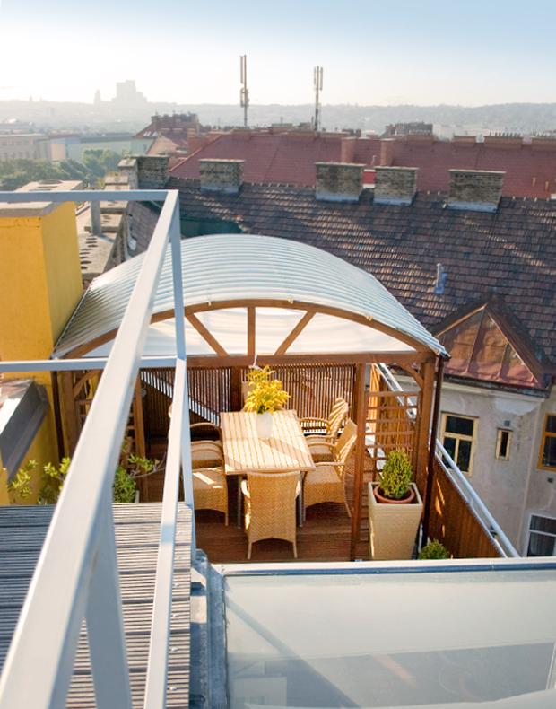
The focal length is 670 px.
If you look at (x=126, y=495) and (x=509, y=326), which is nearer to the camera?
(x=126, y=495)

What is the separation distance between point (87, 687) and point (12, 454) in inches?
116

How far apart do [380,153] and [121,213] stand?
19.5 m

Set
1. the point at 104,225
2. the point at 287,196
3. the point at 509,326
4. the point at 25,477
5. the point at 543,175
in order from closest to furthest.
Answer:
the point at 25,477
the point at 104,225
the point at 509,326
the point at 287,196
the point at 543,175

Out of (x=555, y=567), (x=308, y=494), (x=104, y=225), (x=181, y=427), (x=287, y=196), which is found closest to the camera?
(x=181, y=427)

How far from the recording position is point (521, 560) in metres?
3.00

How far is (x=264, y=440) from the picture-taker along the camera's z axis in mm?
6602

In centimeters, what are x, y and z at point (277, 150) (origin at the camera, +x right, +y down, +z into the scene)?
(-2, -841, 2777)

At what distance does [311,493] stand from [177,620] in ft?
16.0

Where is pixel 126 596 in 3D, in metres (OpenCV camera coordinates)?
(-0.50, 0.80, 2.24)

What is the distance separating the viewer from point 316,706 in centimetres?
218

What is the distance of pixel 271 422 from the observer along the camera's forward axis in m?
6.52

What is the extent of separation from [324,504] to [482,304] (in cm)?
779

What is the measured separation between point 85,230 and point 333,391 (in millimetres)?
4319

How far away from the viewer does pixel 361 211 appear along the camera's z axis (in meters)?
16.6

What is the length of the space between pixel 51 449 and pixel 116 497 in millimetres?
804

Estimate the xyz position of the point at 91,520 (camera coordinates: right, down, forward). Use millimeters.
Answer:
(-171, 152, 620)

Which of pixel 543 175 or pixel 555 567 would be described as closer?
pixel 555 567

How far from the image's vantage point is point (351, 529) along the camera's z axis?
657 centimetres

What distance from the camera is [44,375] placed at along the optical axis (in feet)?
18.3

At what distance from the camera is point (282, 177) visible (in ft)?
88.0

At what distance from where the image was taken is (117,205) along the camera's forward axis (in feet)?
37.0

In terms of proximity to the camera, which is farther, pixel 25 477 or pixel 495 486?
pixel 495 486
